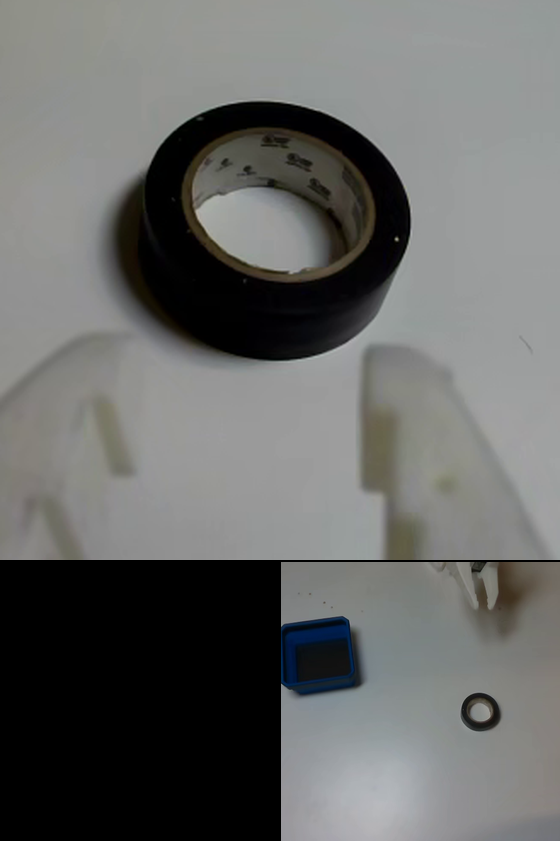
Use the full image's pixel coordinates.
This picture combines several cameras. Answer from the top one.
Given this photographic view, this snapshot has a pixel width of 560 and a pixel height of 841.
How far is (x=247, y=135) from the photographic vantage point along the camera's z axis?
254 mm

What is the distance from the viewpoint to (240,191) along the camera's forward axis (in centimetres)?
28.9

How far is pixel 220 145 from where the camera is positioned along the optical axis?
249 millimetres

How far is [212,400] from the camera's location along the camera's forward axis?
0.807ft

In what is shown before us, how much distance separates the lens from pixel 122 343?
0.25m

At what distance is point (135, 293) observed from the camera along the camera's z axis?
26.3cm

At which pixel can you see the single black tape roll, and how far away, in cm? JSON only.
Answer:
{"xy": [268, 291], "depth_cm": 22.1}

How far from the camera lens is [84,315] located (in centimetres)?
25.7

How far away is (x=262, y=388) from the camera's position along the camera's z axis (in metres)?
0.25
